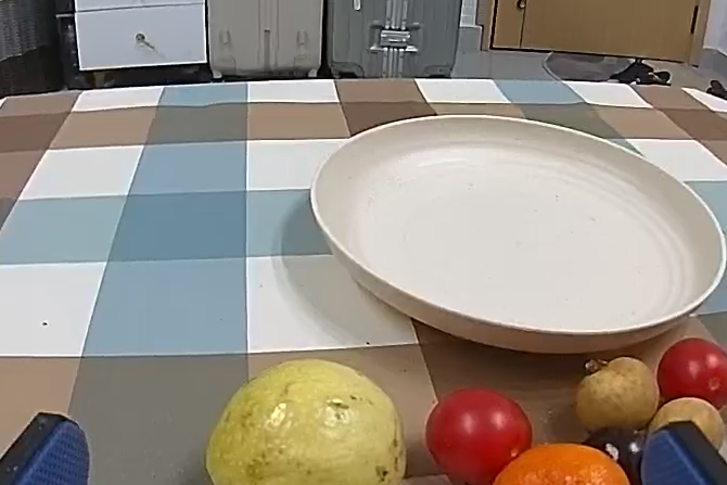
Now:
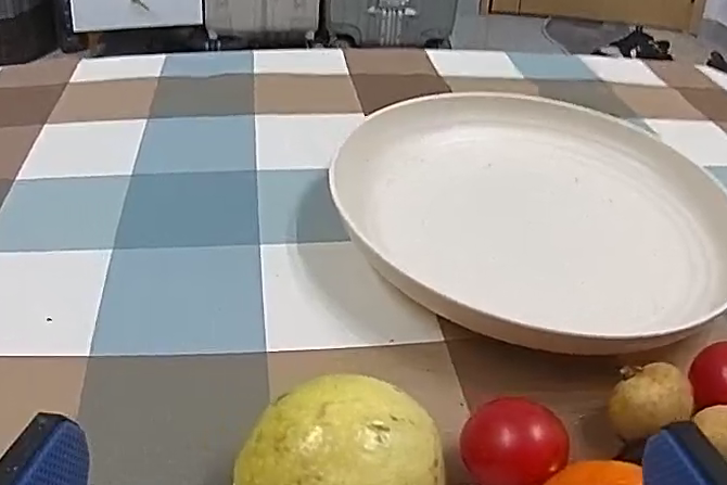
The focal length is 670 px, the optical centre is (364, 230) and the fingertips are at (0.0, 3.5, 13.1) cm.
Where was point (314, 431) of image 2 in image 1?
[278, 408]
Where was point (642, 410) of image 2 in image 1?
[607, 403]
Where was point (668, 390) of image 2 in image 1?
[632, 383]
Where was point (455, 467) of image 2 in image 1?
[421, 454]
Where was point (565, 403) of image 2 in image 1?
[537, 400]
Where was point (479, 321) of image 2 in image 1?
[452, 323]
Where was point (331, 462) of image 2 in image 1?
[292, 436]
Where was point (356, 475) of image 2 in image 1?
[315, 449]
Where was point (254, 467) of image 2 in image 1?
[223, 444]
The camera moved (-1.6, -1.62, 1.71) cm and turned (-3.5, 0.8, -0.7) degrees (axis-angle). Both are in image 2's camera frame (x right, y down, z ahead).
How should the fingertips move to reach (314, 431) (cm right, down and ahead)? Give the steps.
Same point in image 1: (278, 408)
Lens distortion: small
Without the rotation = (278, 408) rotated by (3.5, -0.8, 0.7) degrees = (268, 364)
Disparity in y = 364 − 431 = -67 px
Pixels from centre = 364 − 230 = 134 px
Depth = (focal length × move down − pixels from centre × move ahead) / disparity = (670 × (-1.62) − 134 × 1.71) / (-67) = (-1085.4 − 229.14) / (-67) = -1314.54 / (-67) = 19.6 cm
Right of the camera ≈ -1.5 cm
Down from the camera ≈ 6.1 cm
Offset = (right, down, depth) − fingertips = (-1.5, 6.1, 19.6) − (0.0, 3.5, 13.1) = (-1.5, 2.6, 6.5) cm
Between the fingers? no
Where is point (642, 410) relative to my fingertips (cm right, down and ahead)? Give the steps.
Same point in image 1: (607, 403)
Lens distortion: too large to triangulate
Depth by eye ≈ 25.2 cm
Right of the camera ≈ 11.5 cm
Down from the camera ≈ 7.5 cm
Offset = (right, down, depth) − fingertips = (11.5, 7.5, 25.2) − (0.0, 3.5, 13.1) = (11.5, 4.0, 12.1) cm
Between the fingers? no
